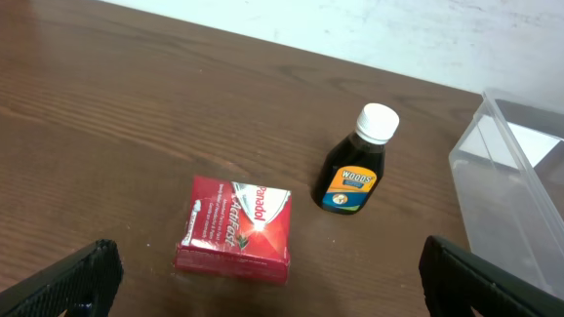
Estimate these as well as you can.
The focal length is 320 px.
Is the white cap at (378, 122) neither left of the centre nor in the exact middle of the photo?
yes
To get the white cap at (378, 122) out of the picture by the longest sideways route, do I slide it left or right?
left
